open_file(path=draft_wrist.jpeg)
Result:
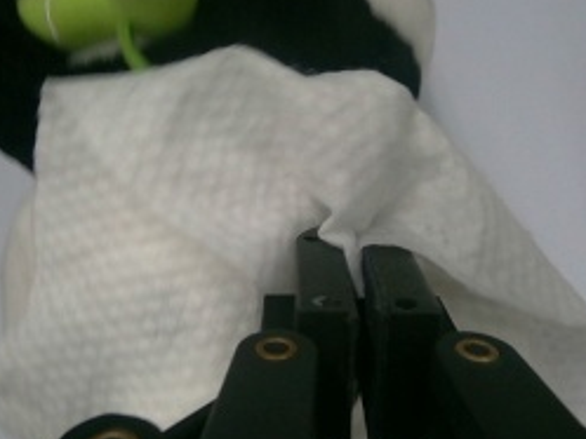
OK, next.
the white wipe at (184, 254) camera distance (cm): 10.0
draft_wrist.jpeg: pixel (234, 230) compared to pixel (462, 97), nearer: pixel (234, 230)
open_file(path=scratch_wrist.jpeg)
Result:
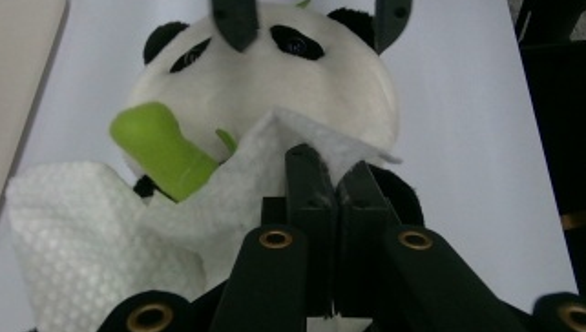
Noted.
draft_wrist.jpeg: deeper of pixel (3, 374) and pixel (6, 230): pixel (6, 230)
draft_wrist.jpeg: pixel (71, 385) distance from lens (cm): 10.6
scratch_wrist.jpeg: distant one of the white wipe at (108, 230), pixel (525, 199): pixel (525, 199)
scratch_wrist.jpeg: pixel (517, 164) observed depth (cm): 24.4
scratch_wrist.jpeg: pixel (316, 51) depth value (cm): 18.5
